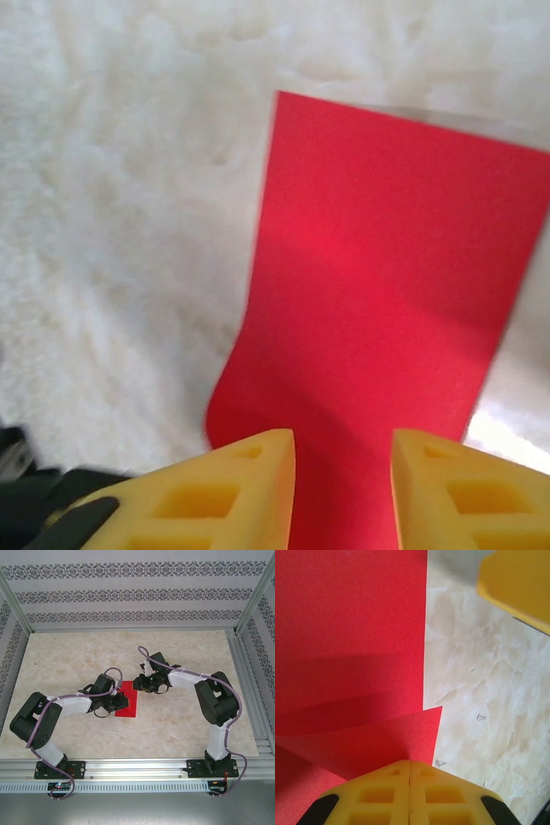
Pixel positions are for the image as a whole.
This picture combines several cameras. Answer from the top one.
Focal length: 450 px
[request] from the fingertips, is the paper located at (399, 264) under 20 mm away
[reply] no
